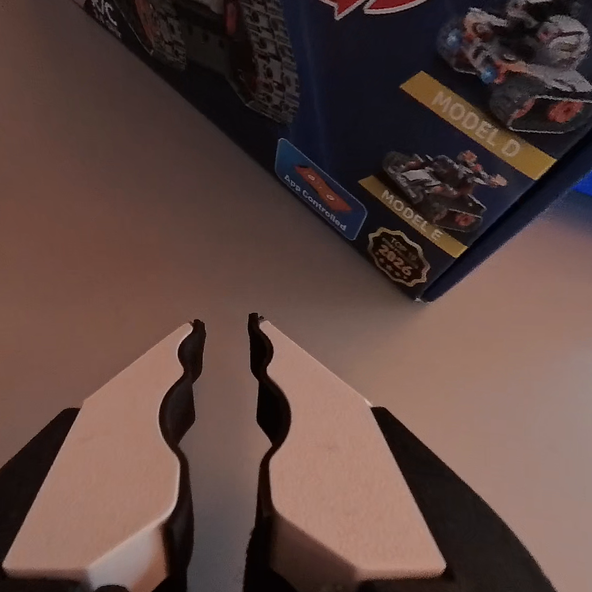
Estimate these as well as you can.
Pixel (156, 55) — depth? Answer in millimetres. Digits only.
237

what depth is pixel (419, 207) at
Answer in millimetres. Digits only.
175

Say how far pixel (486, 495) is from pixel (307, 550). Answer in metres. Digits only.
0.14

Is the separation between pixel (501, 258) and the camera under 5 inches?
No.

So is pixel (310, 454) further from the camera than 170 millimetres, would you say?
No.

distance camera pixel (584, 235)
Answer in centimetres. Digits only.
26

